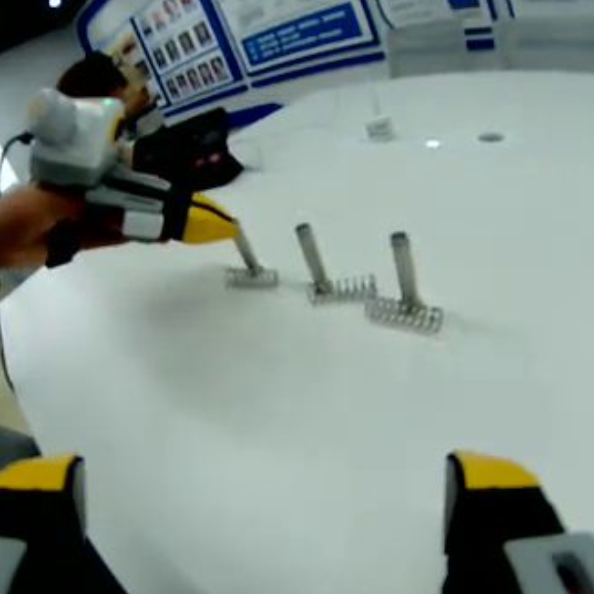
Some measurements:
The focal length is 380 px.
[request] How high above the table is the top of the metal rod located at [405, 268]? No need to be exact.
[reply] 2 in
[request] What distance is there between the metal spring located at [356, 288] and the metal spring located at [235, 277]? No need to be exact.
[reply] 5 in
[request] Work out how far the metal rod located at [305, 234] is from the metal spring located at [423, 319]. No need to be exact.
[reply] 4 in
